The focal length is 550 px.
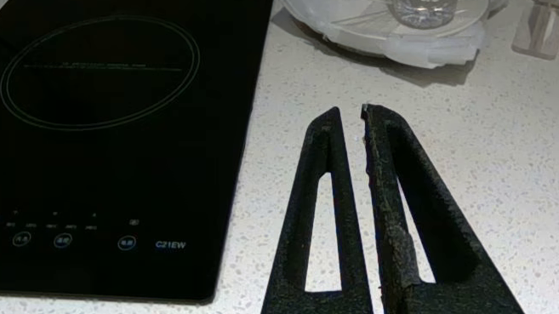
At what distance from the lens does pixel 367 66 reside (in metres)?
0.54

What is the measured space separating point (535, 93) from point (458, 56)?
8.6 cm

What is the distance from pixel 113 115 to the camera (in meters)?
0.50

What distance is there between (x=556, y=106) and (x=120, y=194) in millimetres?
391

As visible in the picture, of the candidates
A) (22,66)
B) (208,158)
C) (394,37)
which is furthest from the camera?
(22,66)

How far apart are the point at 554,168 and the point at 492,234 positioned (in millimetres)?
96

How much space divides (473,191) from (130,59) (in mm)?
354

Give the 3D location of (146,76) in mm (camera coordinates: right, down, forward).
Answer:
(-128, -79, 539)

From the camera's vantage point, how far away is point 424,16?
0.53 meters

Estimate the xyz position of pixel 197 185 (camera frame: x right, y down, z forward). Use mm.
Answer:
(-63, 22, 438)

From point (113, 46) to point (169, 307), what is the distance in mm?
313

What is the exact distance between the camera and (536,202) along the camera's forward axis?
1.364 ft

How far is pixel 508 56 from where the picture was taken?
1.796 feet

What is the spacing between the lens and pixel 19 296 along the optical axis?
0.38 metres

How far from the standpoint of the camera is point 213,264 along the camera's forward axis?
1.270 feet

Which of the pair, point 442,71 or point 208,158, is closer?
point 208,158

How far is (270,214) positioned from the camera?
417 millimetres

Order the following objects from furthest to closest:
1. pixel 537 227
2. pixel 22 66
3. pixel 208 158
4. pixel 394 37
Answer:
1. pixel 22 66
2. pixel 394 37
3. pixel 208 158
4. pixel 537 227

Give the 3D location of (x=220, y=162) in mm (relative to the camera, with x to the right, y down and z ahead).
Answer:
(-47, 5, 455)

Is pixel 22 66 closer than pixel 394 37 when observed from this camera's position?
No

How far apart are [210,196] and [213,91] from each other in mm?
131

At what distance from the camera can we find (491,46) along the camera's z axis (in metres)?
0.56

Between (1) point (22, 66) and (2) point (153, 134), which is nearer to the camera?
(2) point (153, 134)
